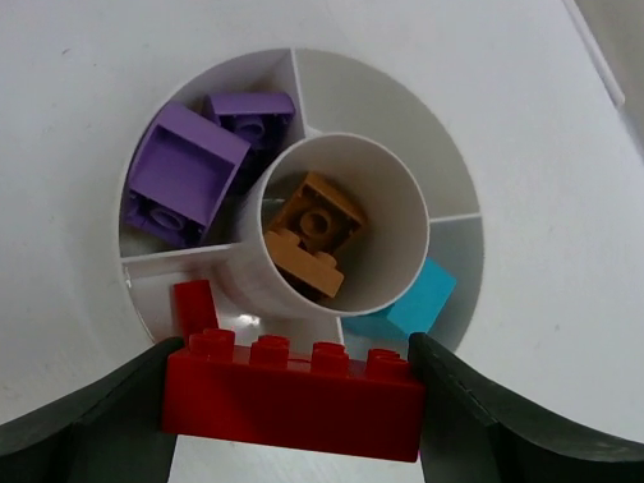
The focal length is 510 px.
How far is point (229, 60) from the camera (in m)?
0.184
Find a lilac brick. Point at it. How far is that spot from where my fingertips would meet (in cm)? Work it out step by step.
Where the fingertips would meet: pixel (298, 346), depth ≈ 14.9 cm
Lilac brick: pixel (187, 161), depth ≈ 17.8 cm
Ahead = object depth - fingertip depth = 17.8 - 14.9 = 2.9 cm
Right of the fingertips ≈ -4.0 cm
Down from the fingertips ≈ -6.1 cm
Distance = sqrt(ahead^2 + right^2 + down^2) = sqrt(2.9^2 + (-4.0)^2 + (-6.1)^2) = 7.8 cm
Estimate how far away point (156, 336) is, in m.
0.253
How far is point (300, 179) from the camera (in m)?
0.206
